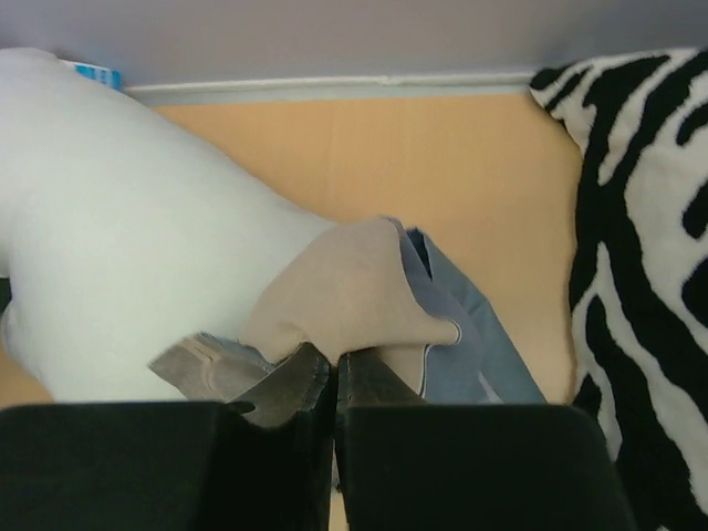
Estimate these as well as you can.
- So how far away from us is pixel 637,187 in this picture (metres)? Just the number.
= 0.398
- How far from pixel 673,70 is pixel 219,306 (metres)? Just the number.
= 0.449
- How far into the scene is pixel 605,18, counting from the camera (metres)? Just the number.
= 0.469
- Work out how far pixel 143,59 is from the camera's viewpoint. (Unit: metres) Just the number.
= 0.585
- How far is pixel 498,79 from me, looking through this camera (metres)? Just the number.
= 0.556
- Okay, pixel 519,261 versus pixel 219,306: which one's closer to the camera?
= pixel 219,306
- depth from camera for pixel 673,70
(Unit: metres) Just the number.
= 0.394
